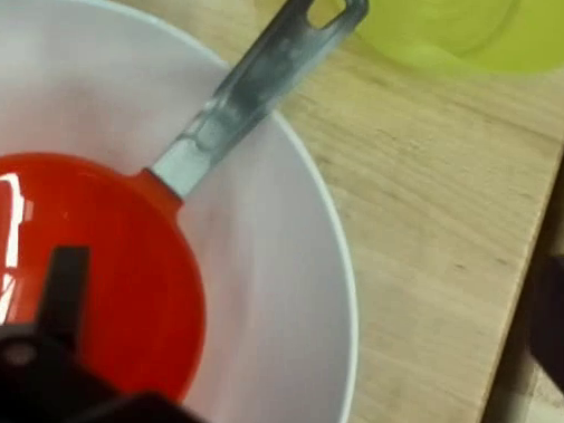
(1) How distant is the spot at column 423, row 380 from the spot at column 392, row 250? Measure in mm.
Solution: 51 millimeters.
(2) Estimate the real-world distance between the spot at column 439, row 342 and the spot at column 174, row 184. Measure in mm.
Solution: 140 millimeters.
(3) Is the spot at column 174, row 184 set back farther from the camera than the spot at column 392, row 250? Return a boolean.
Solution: False
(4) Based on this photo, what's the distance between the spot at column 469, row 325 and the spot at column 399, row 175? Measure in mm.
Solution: 65 millimeters.
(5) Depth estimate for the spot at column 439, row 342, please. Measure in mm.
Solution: 329 millimeters.
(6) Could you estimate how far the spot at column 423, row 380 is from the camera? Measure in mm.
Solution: 326 millimeters.
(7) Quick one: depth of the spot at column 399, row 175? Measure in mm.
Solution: 330 millimeters.
